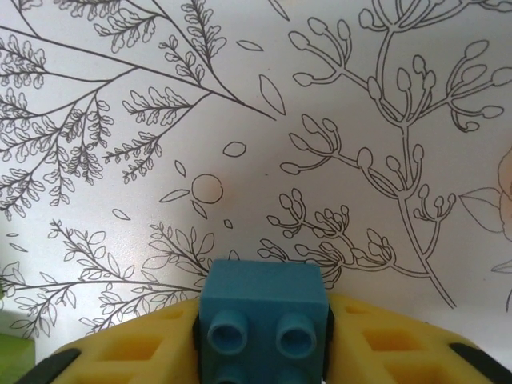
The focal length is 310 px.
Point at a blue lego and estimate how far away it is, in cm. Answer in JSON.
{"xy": [263, 298], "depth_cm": 7.5}
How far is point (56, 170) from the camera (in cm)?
9.0
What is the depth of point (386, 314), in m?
0.075
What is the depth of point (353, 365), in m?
0.060
